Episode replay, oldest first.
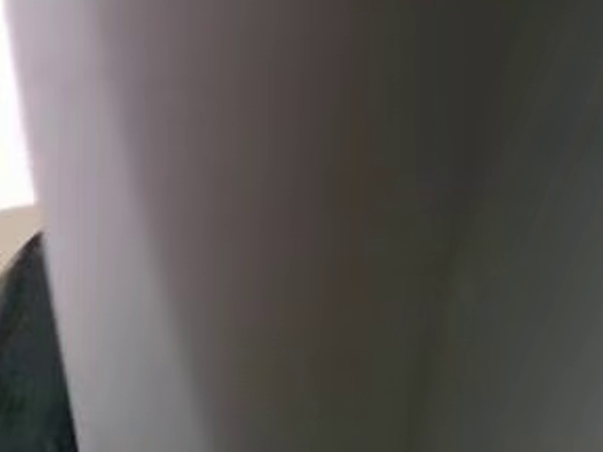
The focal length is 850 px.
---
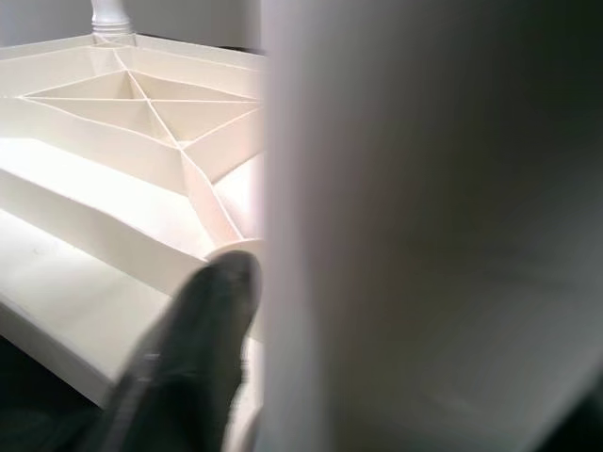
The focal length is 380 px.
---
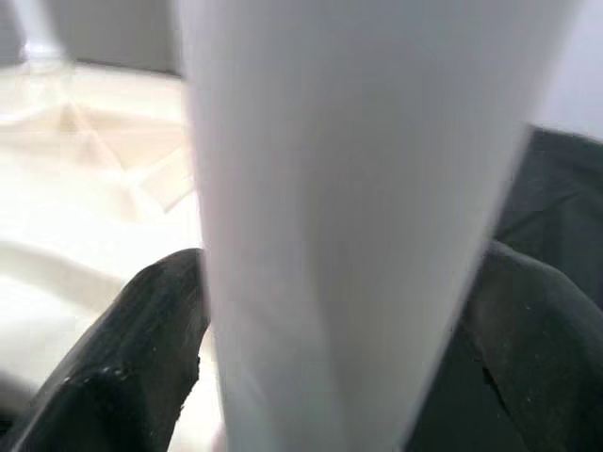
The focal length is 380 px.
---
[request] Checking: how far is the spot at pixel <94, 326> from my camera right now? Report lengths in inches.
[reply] 2.8
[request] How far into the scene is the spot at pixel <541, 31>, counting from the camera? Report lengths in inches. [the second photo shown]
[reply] 4.3
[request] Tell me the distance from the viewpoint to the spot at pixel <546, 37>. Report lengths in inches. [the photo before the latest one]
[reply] 4.3
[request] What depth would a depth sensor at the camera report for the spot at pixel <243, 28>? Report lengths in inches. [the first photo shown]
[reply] 1.9
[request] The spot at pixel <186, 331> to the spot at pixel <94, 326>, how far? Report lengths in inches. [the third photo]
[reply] 0.7
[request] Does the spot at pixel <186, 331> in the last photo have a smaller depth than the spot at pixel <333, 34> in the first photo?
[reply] No.
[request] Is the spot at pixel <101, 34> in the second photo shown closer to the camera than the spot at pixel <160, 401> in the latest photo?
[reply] No.
